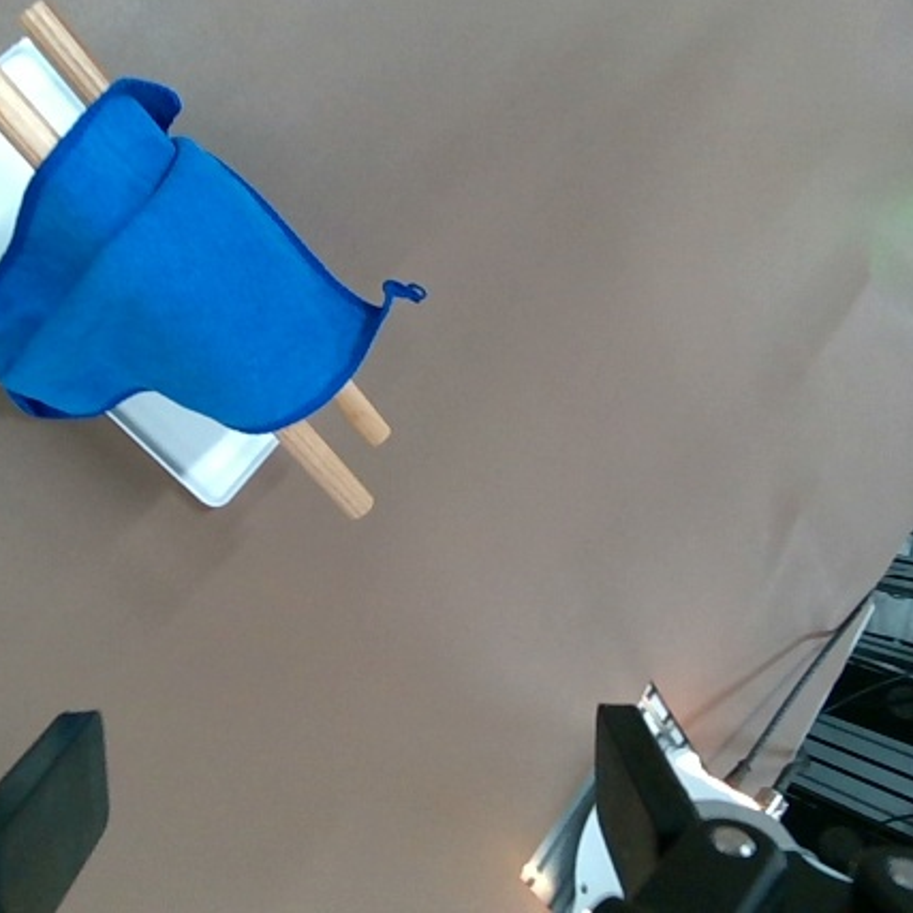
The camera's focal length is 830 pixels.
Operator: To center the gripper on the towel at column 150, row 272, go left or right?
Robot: Left
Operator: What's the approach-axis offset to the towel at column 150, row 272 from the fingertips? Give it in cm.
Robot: Around 14.9 centimeters
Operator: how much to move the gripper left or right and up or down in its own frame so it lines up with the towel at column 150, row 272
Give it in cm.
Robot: Left 8.4 centimeters / up 10.0 centimeters
